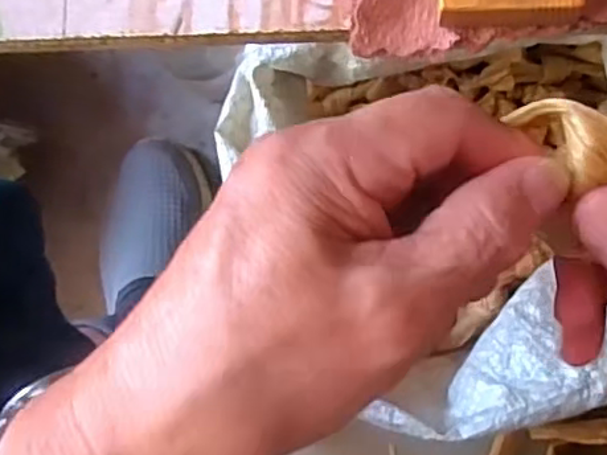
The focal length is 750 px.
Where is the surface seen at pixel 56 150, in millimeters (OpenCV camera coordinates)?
(-239, -79, 780)

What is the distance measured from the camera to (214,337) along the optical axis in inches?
7.10

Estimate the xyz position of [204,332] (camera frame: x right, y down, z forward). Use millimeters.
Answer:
(-22, 24, 182)

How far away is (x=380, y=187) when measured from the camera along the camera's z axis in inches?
7.43

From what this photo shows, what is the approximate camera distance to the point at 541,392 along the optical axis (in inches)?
16.36

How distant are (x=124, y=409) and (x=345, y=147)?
0.080 meters

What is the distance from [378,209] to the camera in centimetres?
19.0

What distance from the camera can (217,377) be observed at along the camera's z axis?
178mm

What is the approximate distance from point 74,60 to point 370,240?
64.7cm

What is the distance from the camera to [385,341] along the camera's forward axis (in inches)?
7.01

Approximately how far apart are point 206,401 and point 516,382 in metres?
0.291

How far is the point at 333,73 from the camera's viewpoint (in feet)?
1.590

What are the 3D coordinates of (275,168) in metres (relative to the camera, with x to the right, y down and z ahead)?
(-0.006, -0.015, 0.186)

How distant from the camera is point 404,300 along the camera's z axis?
0.178 m

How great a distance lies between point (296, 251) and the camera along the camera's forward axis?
0.586ft

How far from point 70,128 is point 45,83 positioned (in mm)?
51
